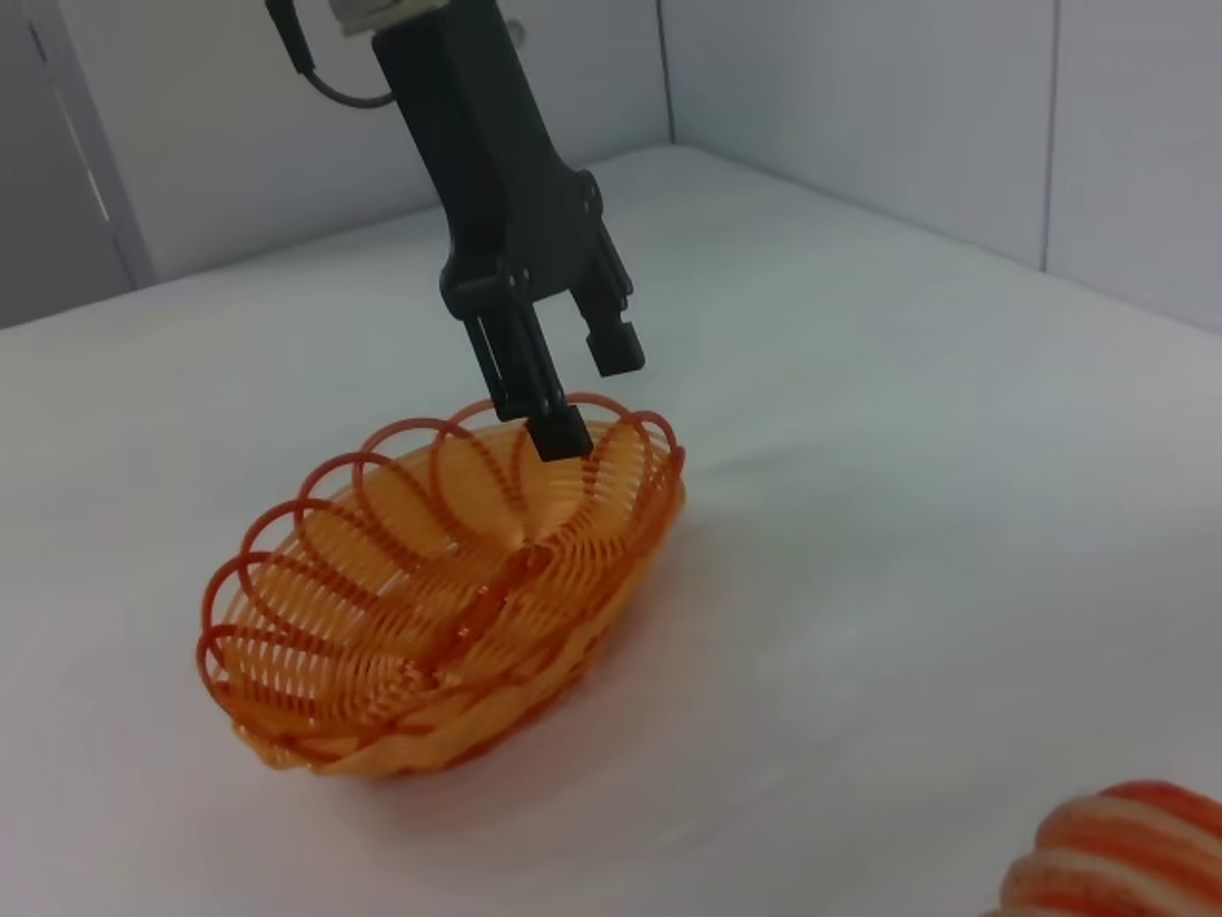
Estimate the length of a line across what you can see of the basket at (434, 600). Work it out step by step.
True size ≈ 18.4 cm
Edges: (234, 722), (671, 431)
Apparent size = √((671 - 234)² + (722 - 431)²) = 525 px
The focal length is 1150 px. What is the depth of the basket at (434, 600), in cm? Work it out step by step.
Depth = focal length · true size / apparent size = 1150 · 18.4 / 525 = 40.3 cm
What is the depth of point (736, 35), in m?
0.774
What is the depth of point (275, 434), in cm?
55.7
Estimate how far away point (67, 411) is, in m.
0.616
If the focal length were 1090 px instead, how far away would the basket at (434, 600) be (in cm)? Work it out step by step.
Depth = focal length · true size / apparent size = 1090 · 18.4 / 525 = 38.2 cm
